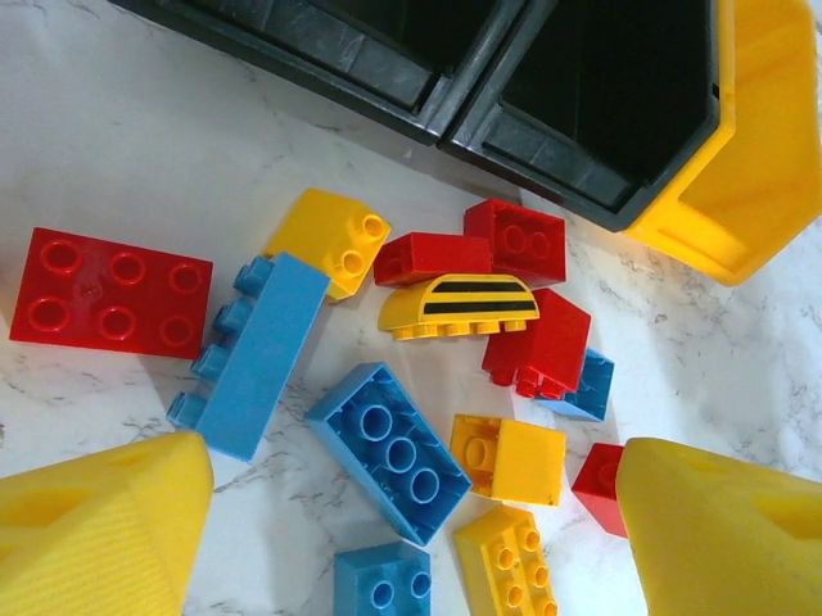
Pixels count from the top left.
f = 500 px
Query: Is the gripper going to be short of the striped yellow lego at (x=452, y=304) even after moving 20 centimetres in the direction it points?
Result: No
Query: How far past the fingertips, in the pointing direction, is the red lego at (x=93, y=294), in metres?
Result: 0.054
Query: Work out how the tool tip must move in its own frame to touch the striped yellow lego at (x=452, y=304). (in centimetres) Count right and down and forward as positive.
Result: (+1.4, +2.3, +10.2)
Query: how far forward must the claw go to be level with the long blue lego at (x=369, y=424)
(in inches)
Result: 2.9
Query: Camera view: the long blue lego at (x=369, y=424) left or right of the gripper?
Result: left
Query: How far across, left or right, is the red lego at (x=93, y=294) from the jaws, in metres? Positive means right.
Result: -0.091
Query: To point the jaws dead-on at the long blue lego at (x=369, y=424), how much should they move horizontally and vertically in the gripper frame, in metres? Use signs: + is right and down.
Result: (-0.017, +0.059)
